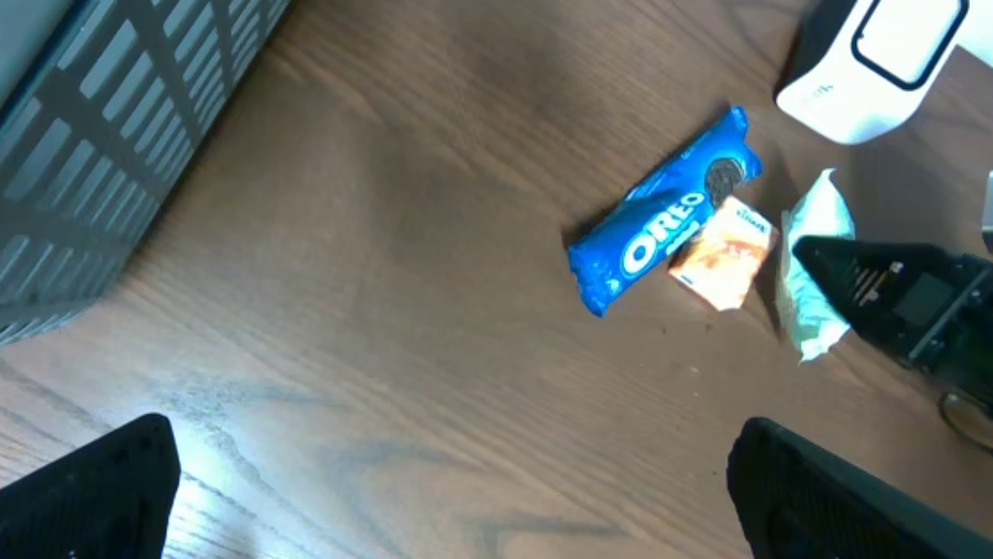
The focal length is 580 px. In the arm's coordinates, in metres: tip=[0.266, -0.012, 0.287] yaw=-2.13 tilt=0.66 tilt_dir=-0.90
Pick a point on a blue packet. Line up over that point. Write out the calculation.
Blue packet: pixel (671, 203)
Going straight down, the gripper lands at: (333, 363)
Offset right in the picture ≈ 0.229 m
Offset up in the picture ≈ 0.114 m
Picture right, in the arm's axes = (cos(yaw), sin(yaw)) = (cos(-2.13), sin(-2.13)) = (-0.531, -0.848)
Picture up, in the arm's axes = (-sin(yaw), cos(yaw)) = (0.848, -0.531)
Move = offset right × picture right + offset up × picture up = 0.229 × (-0.531, -0.848) + 0.114 × (0.848, -0.531) = (-0.025, -0.255) m
Target = tip + move = (0.266, -0.012) + (-0.025, -0.255) = (0.241, -0.267) m
Distance to move = √((-0.025)² + (-0.255)²) = 0.256 m
Lined up to begin with (within 0.02 m)? 0.256 ≥ 0.02, so no
